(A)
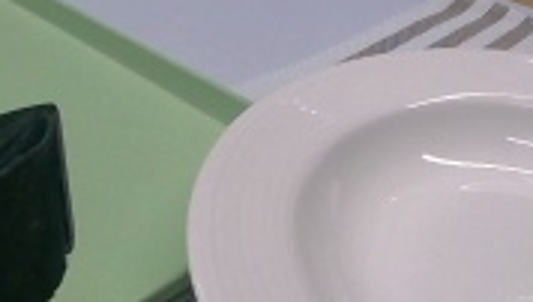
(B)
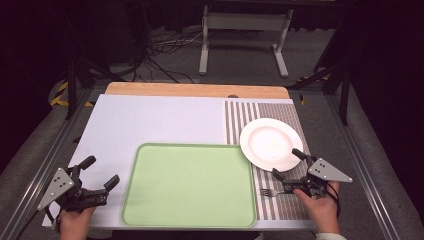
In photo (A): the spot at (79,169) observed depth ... 258 millimetres
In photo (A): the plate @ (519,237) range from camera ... 221 millimetres
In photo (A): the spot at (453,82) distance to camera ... 262 millimetres
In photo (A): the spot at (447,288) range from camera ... 204 millimetres
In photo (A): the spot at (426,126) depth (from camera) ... 254 millimetres
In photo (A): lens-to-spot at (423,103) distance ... 255 millimetres
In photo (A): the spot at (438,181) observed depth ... 244 millimetres
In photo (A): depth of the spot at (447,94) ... 259 millimetres
